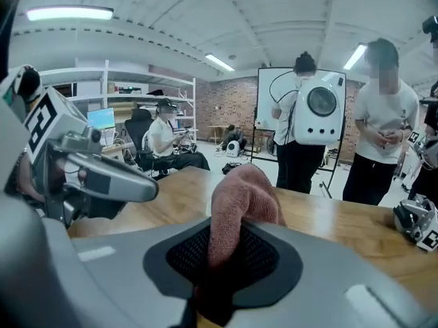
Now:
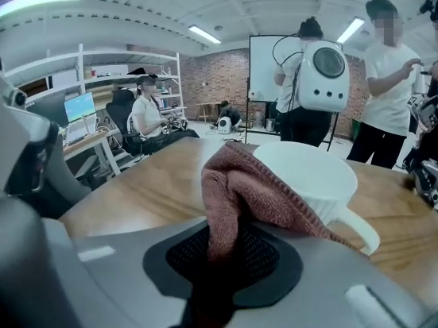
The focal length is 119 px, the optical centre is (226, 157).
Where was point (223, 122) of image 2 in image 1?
[232, 146]
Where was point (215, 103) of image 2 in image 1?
[226, 127]
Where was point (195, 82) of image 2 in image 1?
[209, 106]
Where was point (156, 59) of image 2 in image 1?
[174, 83]
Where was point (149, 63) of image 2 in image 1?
[167, 85]
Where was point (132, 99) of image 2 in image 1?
[149, 119]
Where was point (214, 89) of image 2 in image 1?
[226, 113]
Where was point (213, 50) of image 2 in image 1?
[227, 76]
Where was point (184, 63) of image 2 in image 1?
[200, 86]
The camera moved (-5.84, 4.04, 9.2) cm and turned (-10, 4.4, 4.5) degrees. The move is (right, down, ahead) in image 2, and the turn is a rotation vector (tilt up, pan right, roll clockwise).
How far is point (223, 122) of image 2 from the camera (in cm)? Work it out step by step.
Match in image 1: (232, 146)
Lens distortion: small
With the camera's turn undone = (232, 146) rotated by (10, -4.4, -4.5) degrees = (221, 124)
Shift in x = 221 - 223 = -2 px, too small to triangulate
Depth: about 286.7 cm
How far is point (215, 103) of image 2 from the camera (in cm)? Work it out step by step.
Match in image 1: (226, 127)
Lens distortion: small
With the camera's turn undone = (226, 127) rotated by (10, -4.4, -4.5) degrees = (213, 104)
Shift in x = 213 - 215 = -2 px, too small to triangulate
Depth: about 395.0 cm
